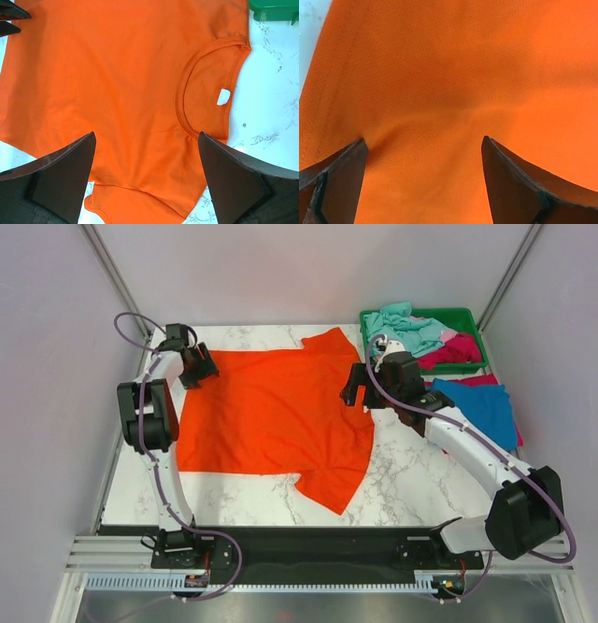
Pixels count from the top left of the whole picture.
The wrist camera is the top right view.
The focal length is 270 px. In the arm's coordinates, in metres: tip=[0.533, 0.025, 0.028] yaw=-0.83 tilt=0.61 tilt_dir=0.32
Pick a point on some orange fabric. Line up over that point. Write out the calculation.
Orange fabric: pixel (462, 49)
Where the gripper would land: (417, 138)
Error right in the picture: about 0.025 m
Error up in the picture: about 0.051 m
Picture right, in the arm's axes = (cos(yaw), sin(yaw)) = (cos(-0.83), sin(-0.83)) = (0.675, -0.738)
Picture up, in the arm's axes = (-sin(yaw), cos(yaw)) = (0.738, 0.675)
Move = error right * picture right + error up * picture up = 0.025 * (0.675, -0.738) + 0.051 * (0.738, 0.675) = (0.055, 0.016) m
Goal = tip + move = (0.533, 0.025) + (0.055, 0.016) = (0.588, 0.041) m
Distance to move = sqrt(0.055^2 + 0.016^2) = 0.057 m
Lined up before moving (within 0.02 m)? 0.057 >= 0.02, so no
